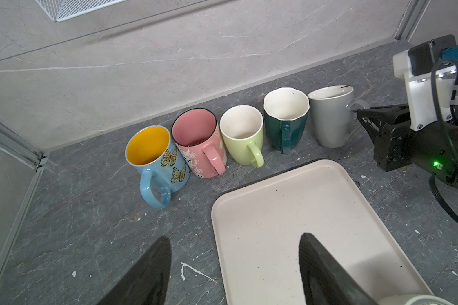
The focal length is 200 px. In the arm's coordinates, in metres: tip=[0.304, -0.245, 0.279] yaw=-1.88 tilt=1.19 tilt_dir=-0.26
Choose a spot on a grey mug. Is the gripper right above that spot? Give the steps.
Grey mug: pixel (332, 102)
Spot straight below the gripper: (256, 296)
Offset right in the image ≈ 0.159 m
Offset up in the image ≈ 0.249 m
Image right, in the arm's axes = (cos(yaw), sin(yaw)) = (cos(-1.88), sin(-1.88)) = (-0.304, -0.953)
Image up, in the arm's axes = (-sin(yaw), cos(yaw)) = (0.953, -0.304)
Move = offset right × image right + offset up × image up = 0.159 × (-0.304, -0.953) + 0.249 × (0.953, -0.304) = (0.189, -0.227) m
Target = tip + move = (0.304, -0.245) + (0.189, -0.227) = (0.493, -0.472) m
Distance to move = √(0.189² + (-0.227)²) = 0.295 m
Lined up (within 0.02 m)? 0.295 ≥ 0.02, so no
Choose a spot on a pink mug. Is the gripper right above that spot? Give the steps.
Pink mug: pixel (195, 131)
Spot straight below the gripper: (256, 296)
Offset right in the image ≈ -0.103 m
Offset up in the image ≈ 0.249 m
Image right, in the arm's axes = (cos(yaw), sin(yaw)) = (cos(-1.88), sin(-1.88)) = (-0.304, -0.953)
Image up, in the arm's axes = (-sin(yaw), cos(yaw)) = (0.953, -0.304)
Move = offset right × image right + offset up × image up = -0.103 × (-0.304, -0.953) + 0.249 × (0.953, -0.304) = (0.269, 0.022) m
Target = tip + move = (0.304, -0.245) + (0.269, 0.022) = (0.573, -0.223) m
Distance to move = √(0.269² + 0.022²) = 0.270 m
Lined up (within 0.02 m)? 0.270 ≥ 0.02, so no
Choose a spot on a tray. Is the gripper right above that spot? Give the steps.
Tray: pixel (311, 200)
Spot straight below the gripper: (256, 296)
Offset right in the image ≈ 0.112 m
Offset up in the image ≈ 0.132 m
Image right, in the arm's axes = (cos(yaw), sin(yaw)) = (cos(-1.88), sin(-1.88)) = (-0.304, -0.953)
Image up, in the arm's axes = (-sin(yaw), cos(yaw)) = (0.953, -0.304)
Move = offset right × image right + offset up × image up = 0.112 × (-0.304, -0.953) + 0.132 × (0.953, -0.304) = (0.092, -0.147) m
Target = tip + move = (0.304, -0.245) + (0.092, -0.147) = (0.396, -0.392) m
Distance to move = √(0.092² + (-0.147)²) = 0.173 m
Lined up (within 0.02 m)? 0.173 ≥ 0.02, so no
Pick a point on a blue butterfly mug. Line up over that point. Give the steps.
Blue butterfly mug: pixel (152, 148)
Spot straight below the gripper: (256, 296)
Offset right in the image ≈ -0.189 m
Offset up in the image ≈ 0.222 m
Image right, in the arm's axes = (cos(yaw), sin(yaw)) = (cos(-1.88), sin(-1.88)) = (-0.304, -0.953)
Image up, in the arm's axes = (-sin(yaw), cos(yaw)) = (0.953, -0.304)
Move = offset right × image right + offset up × image up = -0.189 × (-0.304, -0.953) + 0.222 × (0.953, -0.304) = (0.269, 0.113) m
Target = tip + move = (0.304, -0.245) + (0.269, 0.113) = (0.573, -0.132) m
Distance to move = √(0.269² + 0.113²) = 0.292 m
Lined up before the move (within 0.02 m)? 0.292 ≥ 0.02, so no
